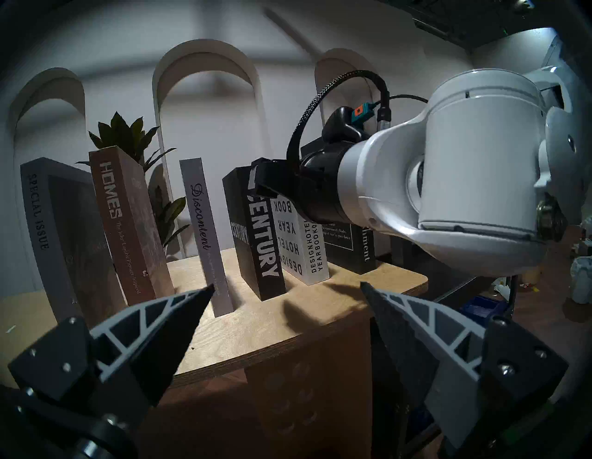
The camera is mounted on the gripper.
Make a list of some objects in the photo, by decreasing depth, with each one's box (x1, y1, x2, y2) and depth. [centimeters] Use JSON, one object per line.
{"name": "green potted plant", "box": [88, 112, 190, 248], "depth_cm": 116.0}
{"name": "blue plastic bin", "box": [459, 296, 508, 327], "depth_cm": 74.2}
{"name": "white book", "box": [271, 196, 330, 285], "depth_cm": 39.5}
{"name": "black book", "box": [223, 166, 286, 301], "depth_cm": 35.8}
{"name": "thin gray book", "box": [180, 158, 234, 317], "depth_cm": 31.7}
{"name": "brown book", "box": [89, 146, 175, 305], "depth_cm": 28.8}

